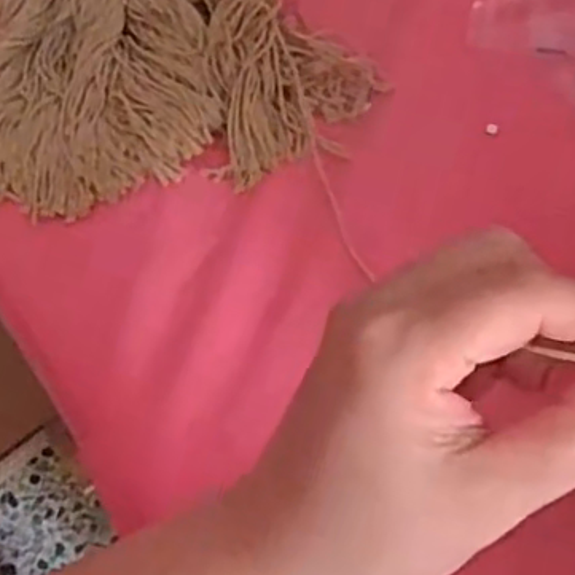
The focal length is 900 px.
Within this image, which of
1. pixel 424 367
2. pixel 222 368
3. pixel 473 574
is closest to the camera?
pixel 424 367

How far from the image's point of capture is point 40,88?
17.20 inches

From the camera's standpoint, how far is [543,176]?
412 mm

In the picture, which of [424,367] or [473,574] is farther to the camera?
[473,574]

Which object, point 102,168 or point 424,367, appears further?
point 102,168

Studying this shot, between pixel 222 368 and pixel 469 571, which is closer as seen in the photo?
pixel 469 571

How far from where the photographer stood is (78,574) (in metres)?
0.276

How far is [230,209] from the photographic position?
418 mm

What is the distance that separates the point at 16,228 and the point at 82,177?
3.9 centimetres

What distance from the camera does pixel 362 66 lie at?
17.46 inches

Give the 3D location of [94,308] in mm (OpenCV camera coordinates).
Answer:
(-86, 9, 397)

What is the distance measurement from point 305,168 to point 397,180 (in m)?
0.044

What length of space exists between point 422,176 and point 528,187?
0.048m

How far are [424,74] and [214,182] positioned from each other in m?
0.121

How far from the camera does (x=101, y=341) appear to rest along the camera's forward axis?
0.390 meters

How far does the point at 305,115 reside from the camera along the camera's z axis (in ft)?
1.433

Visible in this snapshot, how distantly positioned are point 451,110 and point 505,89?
0.028m

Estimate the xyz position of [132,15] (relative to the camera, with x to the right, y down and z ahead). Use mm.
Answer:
(-76, -134, 435)

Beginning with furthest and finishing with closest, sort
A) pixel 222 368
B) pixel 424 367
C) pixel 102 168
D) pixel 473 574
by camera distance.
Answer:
pixel 102 168 → pixel 222 368 → pixel 473 574 → pixel 424 367

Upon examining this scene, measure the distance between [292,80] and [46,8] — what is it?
0.127 m

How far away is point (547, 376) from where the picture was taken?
25.2 cm

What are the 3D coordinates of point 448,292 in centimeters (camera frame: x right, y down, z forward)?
(4.0, 0.1, 22.9)

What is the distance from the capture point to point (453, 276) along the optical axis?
236 millimetres
